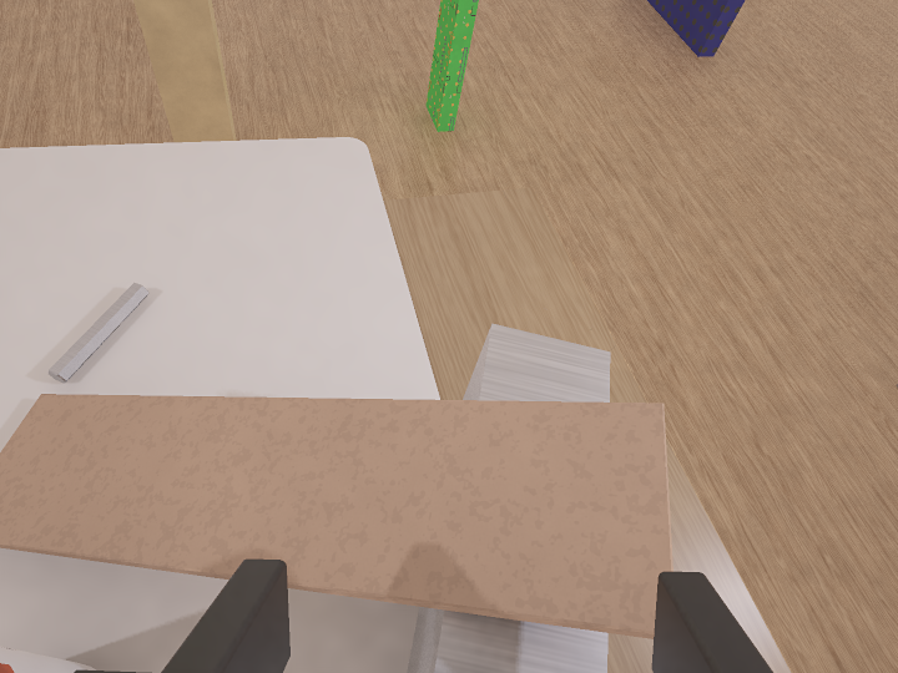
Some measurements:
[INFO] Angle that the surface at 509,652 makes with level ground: 0°
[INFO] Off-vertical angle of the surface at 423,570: 65°
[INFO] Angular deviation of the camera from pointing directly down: 35°
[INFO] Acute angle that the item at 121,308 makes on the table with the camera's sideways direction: 69°
